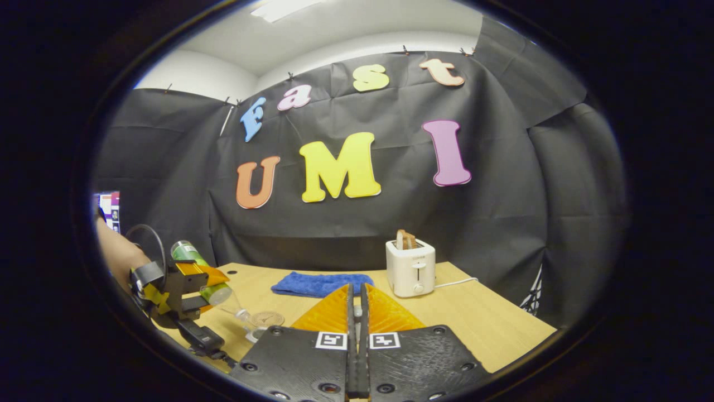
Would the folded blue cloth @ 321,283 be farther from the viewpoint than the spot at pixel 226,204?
Nope
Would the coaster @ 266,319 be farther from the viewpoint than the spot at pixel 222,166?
Nope
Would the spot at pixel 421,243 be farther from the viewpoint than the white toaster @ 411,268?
Yep
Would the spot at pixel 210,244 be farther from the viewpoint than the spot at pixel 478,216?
Yep
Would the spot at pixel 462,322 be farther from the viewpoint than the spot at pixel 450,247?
Nope
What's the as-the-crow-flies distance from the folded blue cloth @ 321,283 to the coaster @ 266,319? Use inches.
10.0 in
